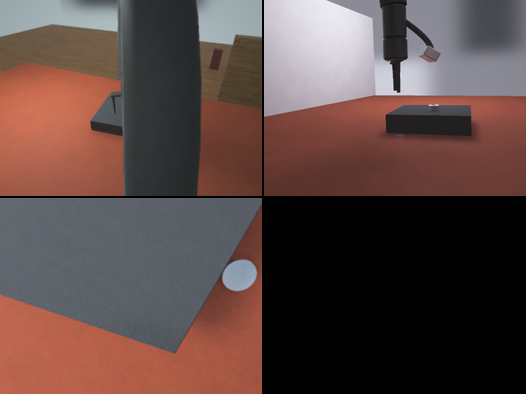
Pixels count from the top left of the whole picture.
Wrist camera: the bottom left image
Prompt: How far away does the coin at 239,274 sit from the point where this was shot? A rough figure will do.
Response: ~0.18 m

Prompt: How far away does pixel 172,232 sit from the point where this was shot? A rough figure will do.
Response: ~0.13 m

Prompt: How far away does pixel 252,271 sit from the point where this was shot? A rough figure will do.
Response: ~0.18 m

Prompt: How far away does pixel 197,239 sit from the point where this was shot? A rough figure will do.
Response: ~0.13 m

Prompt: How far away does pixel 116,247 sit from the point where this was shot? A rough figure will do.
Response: ~0.13 m

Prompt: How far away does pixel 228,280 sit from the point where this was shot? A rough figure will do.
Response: ~0.18 m

